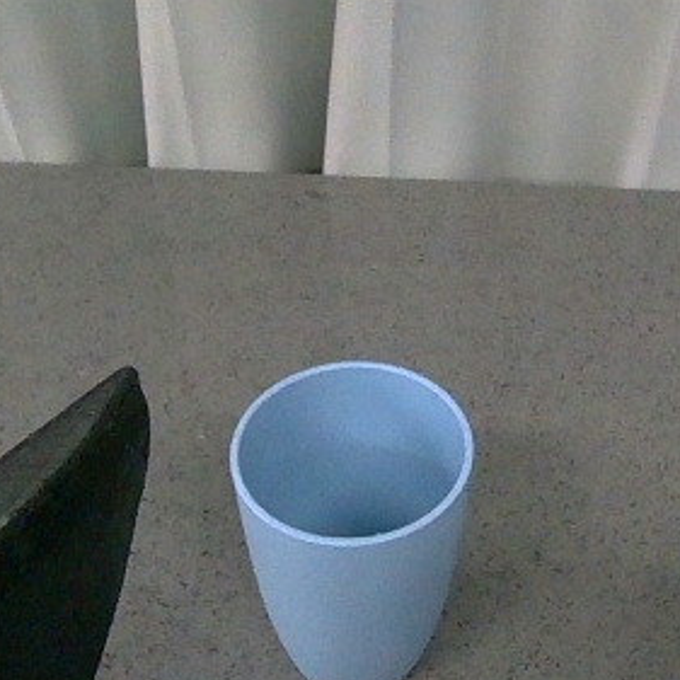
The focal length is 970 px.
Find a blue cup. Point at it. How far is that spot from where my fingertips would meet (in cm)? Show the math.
Where the fingertips would meet: at (536, 406), depth ~ 10.2 cm
Blue cup: at (352, 456), depth ~ 36.2 cm
Ahead = object depth - fingertip depth = 36.2 - 10.2 = 26.0 cm
Right of the fingertips ~ -4.6 cm
Down from the fingertips ~ 7.4 cm
Straight-line distance = sqrt(ahead**2 + right**2 + down**2) = sqrt(26.0**2 + (-4.6)**2 + 7.4**2) = 27.4 cm
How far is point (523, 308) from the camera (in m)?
0.55
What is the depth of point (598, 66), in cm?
62.7
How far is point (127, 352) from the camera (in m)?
0.50
